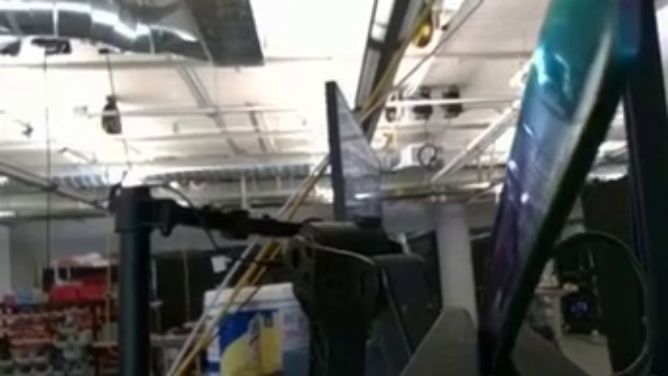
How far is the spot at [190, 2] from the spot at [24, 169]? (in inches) ~112.9 inches.
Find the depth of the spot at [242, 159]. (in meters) ~5.636 meters.
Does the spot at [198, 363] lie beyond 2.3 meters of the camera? No.
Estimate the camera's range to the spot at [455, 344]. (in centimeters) ~8.8 centimeters.
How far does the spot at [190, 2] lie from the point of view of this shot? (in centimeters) ~347.5 centimeters.
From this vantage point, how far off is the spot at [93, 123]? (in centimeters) ~527.6 centimeters.
